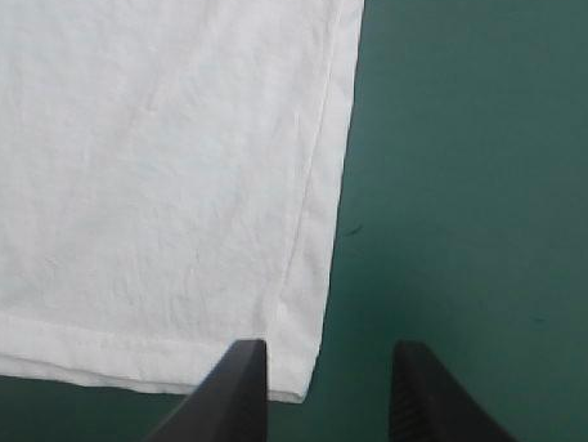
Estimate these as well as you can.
Need depth of the spot at pixel [510, 326] from the camera. Measure in cm.
Answer:
27.2 cm.
Please compute the straight-line distance between the spot at pixel [510, 326] and the spot at pixel [88, 195]. Measure in cm.
Answer:
19.6 cm.
Estimate depth: the spot at pixel [313, 62]. Measure in cm.
Answer:
28.9 cm.
So how far is the spot at pixel [313, 62] from the spot at pixel [386, 19] in cm?
Answer:
3.9 cm.
Could you estimate how far the spot at pixel [386, 19] is from the camera in cm?
Answer:
29.1 cm.
What is the direct line distance between the spot at pixel [160, 264] and the spot at pixel [191, 43] in cm?
Answer:
10.2 cm.
How far away from the viewer does the spot at pixel [191, 43] sit in cm?
Answer:
29.5 cm.
